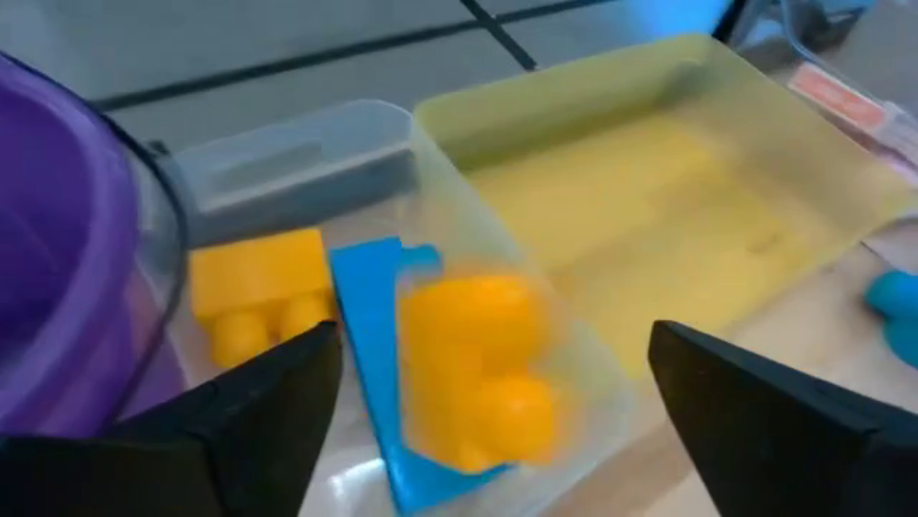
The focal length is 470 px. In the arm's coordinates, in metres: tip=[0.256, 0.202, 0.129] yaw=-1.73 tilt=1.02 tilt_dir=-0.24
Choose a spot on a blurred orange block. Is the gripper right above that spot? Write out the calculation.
Blurred orange block: at (474, 369)
Where the gripper would land: (469, 435)
Error right in the picture ≈ 0.002 m
Error up in the picture ≈ 0.022 m
Picture right, in the arm's axes = (cos(yaw), sin(yaw)) = (cos(-1.73), sin(-1.73)) = (-0.159, -0.987)
Picture up, in the arm's axes = (-sin(yaw), cos(yaw)) = (0.987, -0.159)
Move = error right · picture right + error up · picture up = 0.002 · (-0.159, -0.987) + 0.022 · (0.987, -0.159) = (0.021, -0.005) m
New position = tip + move = (0.256, 0.202) + (0.021, -0.005) = (0.277, 0.197) m
Distance to move = √(0.021² + (-0.005)²) = 0.022 m
Lined up (within 0.02 m)? 0.022 ≥ 0.02, so no
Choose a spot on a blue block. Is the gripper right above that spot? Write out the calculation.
Blue block: at (376, 310)
Where the gripper would land: (469, 435)
Error right in the picture ≈ -0.040 m
Error up in the picture ≈ 0.066 m
Picture right, in the arm's axes = (cos(yaw), sin(yaw)) = (cos(-1.73), sin(-1.73)) = (-0.159, -0.987)
Picture up, in the arm's axes = (-sin(yaw), cos(yaw)) = (0.987, -0.159)
Move = error right · picture right + error up · picture up = -0.040 · (-0.159, -0.987) + 0.066 · (0.987, -0.159) = (0.072, 0.029) m
New position = tip + move = (0.256, 0.202) + (0.072, 0.029) = (0.328, 0.231) m
Distance to move = √(0.072² + 0.029²) = 0.078 m
Lined up (within 0.02 m)? 0.078 ≥ 0.02, so no
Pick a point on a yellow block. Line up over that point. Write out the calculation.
Yellow block: at (258, 287)
Where the gripper would land: (469, 435)
Error right in the picture ≈ -0.096 m
Error up in the picture ≈ 0.072 m
Picture right, in the arm's axes = (cos(yaw), sin(yaw)) = (cos(-1.73), sin(-1.73)) = (-0.159, -0.987)
Picture up, in the arm's axes = (-sin(yaw), cos(yaw)) = (0.987, -0.159)
Move = error right · picture right + error up · picture up = -0.096 · (-0.159, -0.987) + 0.072 · (0.987, -0.159) = (0.086, 0.083) m
New position = tip + move = (0.256, 0.202) + (0.086, 0.083) = (0.342, 0.285) m
Distance to move = √(0.086² + 0.083²) = 0.120 m
Lined up to begin with (within 0.02 m)? 0.120 ≥ 0.02, so no
